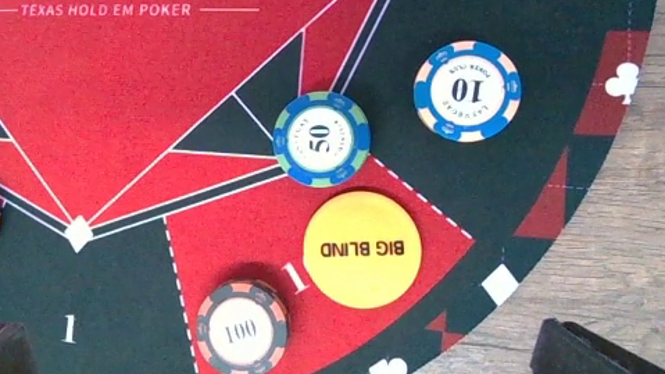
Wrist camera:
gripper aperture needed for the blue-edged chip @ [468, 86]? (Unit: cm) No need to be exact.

4 centimeters

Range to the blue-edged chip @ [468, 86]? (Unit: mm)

213 millimeters

